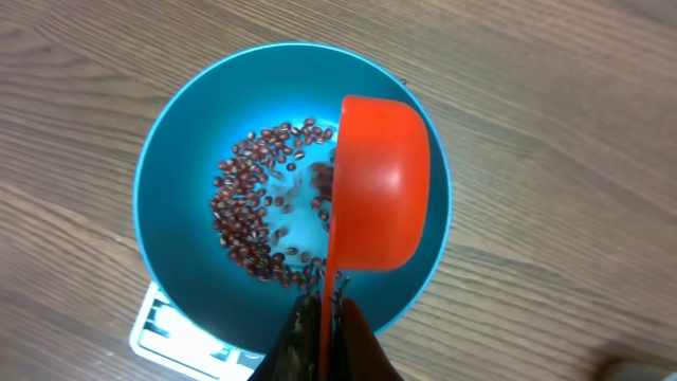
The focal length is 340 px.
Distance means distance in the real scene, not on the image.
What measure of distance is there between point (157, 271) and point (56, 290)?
16.3 centimetres

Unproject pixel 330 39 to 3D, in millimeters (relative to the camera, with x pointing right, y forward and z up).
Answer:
(-5, 297, 129)

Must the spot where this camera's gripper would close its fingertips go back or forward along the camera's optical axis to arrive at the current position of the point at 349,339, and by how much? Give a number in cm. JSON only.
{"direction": "back", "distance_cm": 2.6}

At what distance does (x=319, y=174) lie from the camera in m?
0.239

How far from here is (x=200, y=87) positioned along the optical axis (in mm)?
188

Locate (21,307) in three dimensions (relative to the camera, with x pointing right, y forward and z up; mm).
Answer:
(-244, 264, -92)

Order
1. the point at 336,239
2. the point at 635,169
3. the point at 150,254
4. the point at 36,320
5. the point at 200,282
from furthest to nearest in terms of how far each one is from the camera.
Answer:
the point at 635,169 > the point at 36,320 > the point at 200,282 > the point at 150,254 > the point at 336,239

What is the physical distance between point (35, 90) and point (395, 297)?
1.083 feet

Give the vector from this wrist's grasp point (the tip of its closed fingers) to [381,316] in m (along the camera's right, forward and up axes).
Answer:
(0.024, 0.085, -0.032)

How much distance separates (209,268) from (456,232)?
7.53 inches

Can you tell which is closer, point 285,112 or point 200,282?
point 200,282

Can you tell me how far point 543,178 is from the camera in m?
0.290

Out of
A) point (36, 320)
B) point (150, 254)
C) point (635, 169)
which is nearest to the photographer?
point (150, 254)

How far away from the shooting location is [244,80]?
0.664ft

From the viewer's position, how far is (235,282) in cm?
21.6

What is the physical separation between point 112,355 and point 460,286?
27.9 centimetres

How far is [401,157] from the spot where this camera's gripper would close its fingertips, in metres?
0.049

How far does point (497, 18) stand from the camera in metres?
0.304

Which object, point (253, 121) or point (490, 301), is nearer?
point (253, 121)

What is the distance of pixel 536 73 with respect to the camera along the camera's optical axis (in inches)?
11.81

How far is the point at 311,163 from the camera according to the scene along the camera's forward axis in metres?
0.240

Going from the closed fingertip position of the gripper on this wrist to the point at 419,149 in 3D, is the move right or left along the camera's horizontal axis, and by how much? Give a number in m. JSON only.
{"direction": "right", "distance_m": 0.026}

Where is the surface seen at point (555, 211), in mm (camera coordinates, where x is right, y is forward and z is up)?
(186, 288, -19)

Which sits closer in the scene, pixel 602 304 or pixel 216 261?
pixel 216 261

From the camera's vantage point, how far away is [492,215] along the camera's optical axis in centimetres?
28.5

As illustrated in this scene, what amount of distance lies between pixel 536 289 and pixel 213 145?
10.82 inches

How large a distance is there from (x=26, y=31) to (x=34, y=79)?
1.71 inches
